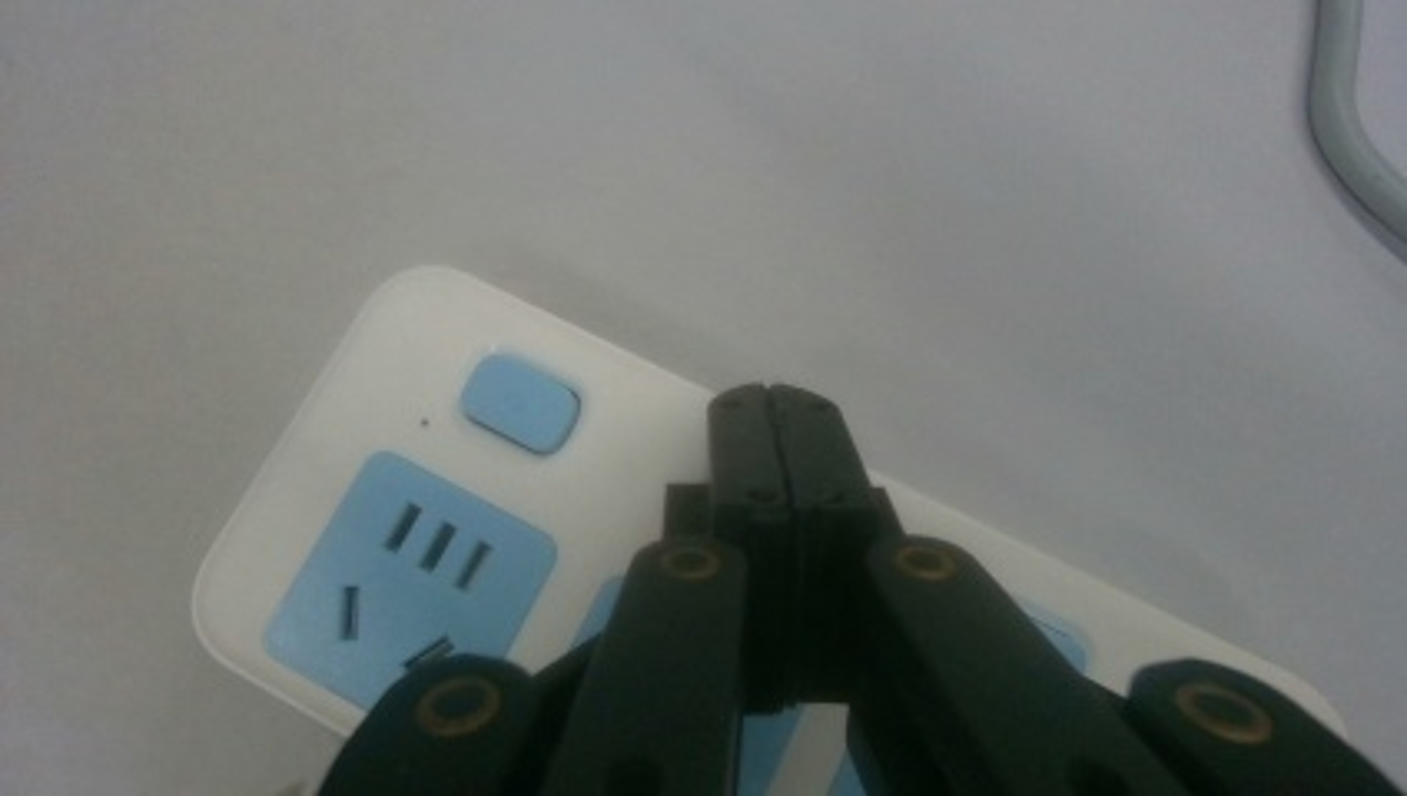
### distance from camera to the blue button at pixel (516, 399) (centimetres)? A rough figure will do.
11

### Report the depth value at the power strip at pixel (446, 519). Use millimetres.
110

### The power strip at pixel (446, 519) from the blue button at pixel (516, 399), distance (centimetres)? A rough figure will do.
2

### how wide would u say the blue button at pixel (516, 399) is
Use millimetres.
12

